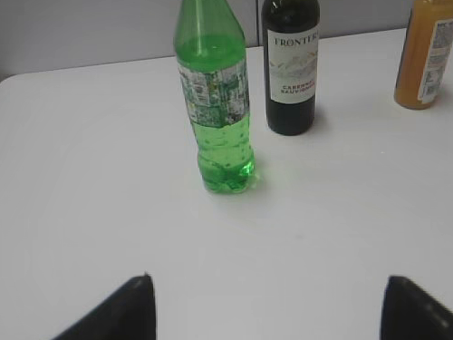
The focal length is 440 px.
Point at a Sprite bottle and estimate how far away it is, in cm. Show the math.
Location: (216, 95)
Edges: (182, 92), (247, 87)
Span in the image = √((247 - 182)² + (92 - 87)²) = 65 px
Physical span ≈ 6.0 cm
Depth = focal length · physical span / span in the image = 440 · 6.0 / 65 = 40.6 cm
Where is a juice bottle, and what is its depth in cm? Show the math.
Location: (427, 50)
Edges: (404, 41), (449, 52)
Span in the image = √((449 - 404)² + (52 - 41)²) = 46 px
Physical span ≈ 5.4 cm
Depth = focal length · physical span / span in the image = 440 · 5.4 / 46 = 51.7 cm
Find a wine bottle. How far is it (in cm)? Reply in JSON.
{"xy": [290, 63], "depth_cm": 47.5}
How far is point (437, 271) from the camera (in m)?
0.420
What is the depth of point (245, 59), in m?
0.390
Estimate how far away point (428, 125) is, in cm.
57.2
